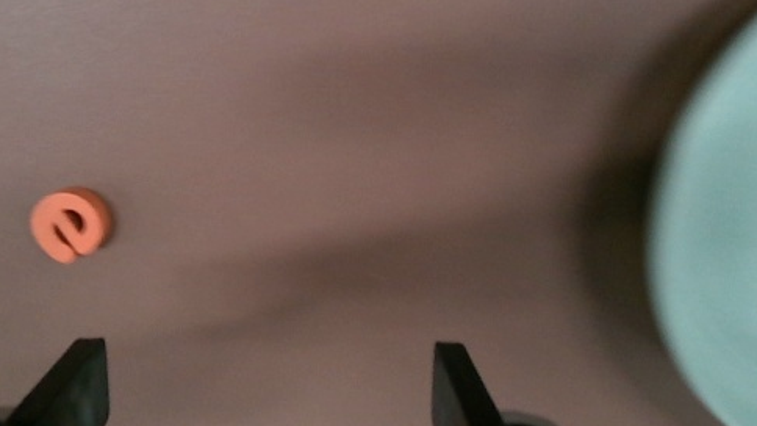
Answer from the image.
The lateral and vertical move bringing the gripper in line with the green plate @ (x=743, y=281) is 7 in right and 0 in up.
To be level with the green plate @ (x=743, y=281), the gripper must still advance 2 in.
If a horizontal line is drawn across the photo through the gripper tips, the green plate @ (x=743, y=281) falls above it.
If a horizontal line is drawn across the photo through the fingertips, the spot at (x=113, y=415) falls below it.
